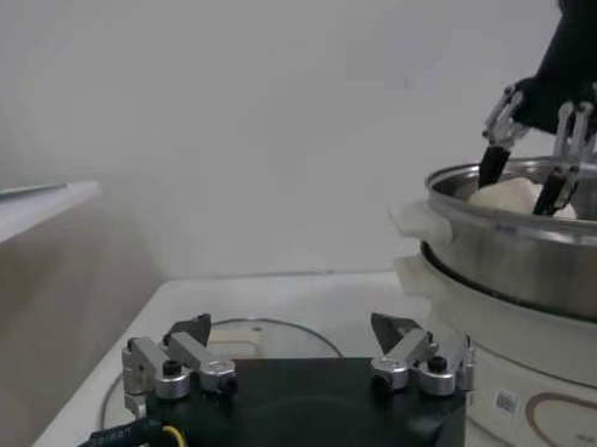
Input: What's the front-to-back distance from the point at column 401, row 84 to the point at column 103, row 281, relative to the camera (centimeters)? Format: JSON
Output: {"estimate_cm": 11.2}
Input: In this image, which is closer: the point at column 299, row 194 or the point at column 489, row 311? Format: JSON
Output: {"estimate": "point at column 489, row 311"}
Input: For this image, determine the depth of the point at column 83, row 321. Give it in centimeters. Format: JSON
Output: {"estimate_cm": 79.5}
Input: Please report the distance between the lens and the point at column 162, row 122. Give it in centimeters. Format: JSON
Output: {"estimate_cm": 67.8}
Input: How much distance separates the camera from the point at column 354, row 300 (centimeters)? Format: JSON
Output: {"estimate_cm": 64.8}
